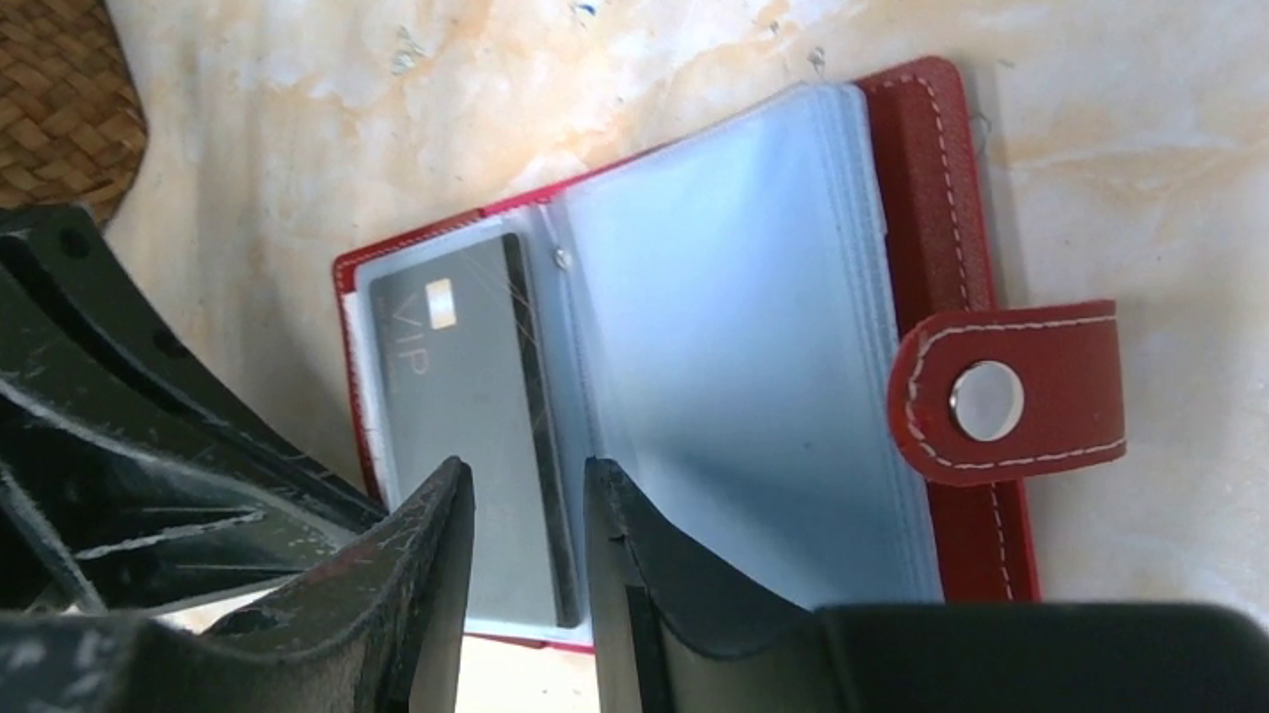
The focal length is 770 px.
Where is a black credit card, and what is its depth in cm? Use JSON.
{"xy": [454, 312], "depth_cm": 17.7}
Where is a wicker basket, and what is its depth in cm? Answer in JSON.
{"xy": [31, 125], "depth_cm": 25.8}
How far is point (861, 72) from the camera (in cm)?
13.0
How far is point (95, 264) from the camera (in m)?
0.188
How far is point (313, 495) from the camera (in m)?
0.194
